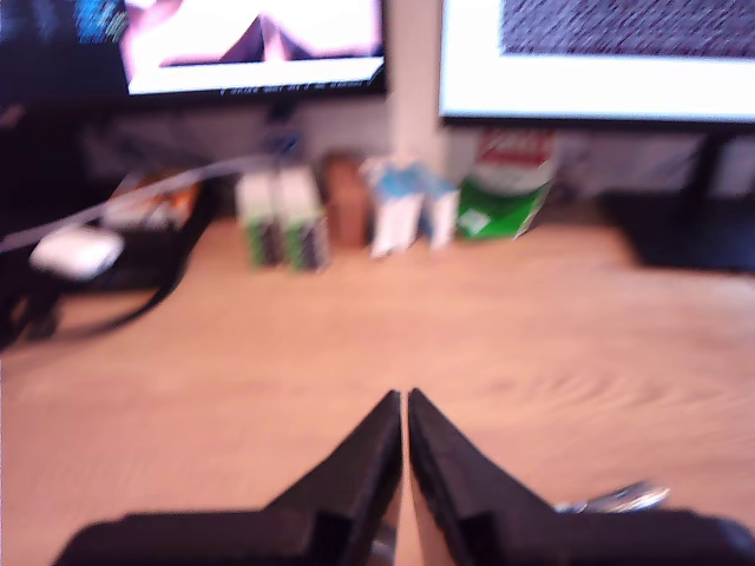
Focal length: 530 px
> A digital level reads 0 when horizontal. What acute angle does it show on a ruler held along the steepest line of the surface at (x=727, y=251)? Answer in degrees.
1 deg
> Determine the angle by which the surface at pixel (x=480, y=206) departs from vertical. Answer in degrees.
83 deg
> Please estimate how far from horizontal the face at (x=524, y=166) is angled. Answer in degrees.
68 deg
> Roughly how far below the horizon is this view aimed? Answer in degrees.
30 deg
